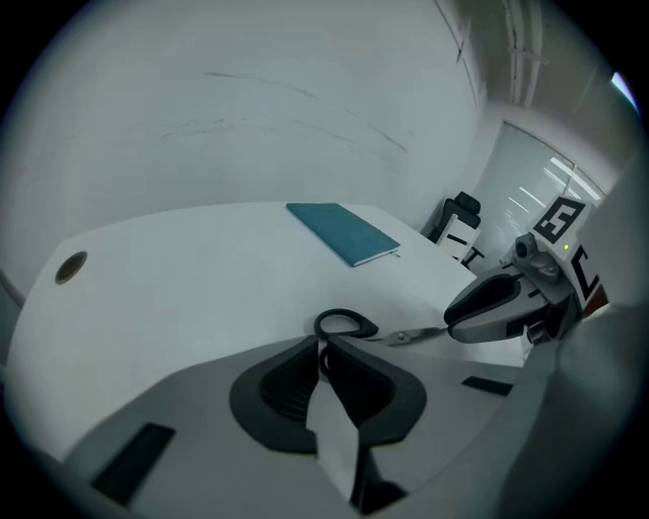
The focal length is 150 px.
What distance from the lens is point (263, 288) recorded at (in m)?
0.147

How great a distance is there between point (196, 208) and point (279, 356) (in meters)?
0.311

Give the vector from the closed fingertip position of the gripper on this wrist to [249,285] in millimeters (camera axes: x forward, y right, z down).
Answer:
(35, -82, -29)

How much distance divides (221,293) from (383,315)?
169mm

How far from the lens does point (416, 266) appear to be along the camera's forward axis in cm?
27.0

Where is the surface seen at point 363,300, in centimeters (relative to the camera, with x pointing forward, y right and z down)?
(16.9, 4.6, 4.5)

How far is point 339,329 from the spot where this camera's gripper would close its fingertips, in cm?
2.5

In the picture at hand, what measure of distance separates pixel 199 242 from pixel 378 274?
0.253m

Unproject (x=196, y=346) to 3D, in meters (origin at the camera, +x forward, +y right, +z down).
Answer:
(0.087, -0.096, 0.064)

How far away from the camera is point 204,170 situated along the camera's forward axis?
0.336 metres

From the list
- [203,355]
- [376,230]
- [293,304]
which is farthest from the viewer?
[376,230]

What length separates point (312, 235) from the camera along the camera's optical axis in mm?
252

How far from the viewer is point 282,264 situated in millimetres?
182

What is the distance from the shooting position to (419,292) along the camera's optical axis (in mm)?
207

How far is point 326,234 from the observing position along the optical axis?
24.8 cm

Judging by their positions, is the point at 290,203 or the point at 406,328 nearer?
the point at 406,328

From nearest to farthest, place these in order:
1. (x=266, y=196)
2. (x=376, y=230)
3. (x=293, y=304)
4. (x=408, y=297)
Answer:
(x=293, y=304)
(x=408, y=297)
(x=376, y=230)
(x=266, y=196)

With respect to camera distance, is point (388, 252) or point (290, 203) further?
point (290, 203)

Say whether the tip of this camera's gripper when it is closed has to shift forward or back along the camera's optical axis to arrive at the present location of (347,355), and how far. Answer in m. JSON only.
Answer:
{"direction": "back", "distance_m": 0.031}

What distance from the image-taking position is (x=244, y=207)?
277 millimetres

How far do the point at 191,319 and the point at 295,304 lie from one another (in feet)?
0.309

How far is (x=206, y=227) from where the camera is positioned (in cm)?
19.8

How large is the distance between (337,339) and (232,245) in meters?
0.170

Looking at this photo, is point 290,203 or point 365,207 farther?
point 365,207

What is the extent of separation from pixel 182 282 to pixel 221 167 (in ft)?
1.347

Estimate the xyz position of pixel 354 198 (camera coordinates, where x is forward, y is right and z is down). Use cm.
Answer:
(75.1, 16.2, -32.8)

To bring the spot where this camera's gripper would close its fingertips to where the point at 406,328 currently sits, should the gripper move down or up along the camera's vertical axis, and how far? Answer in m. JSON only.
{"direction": "down", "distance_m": 0.022}
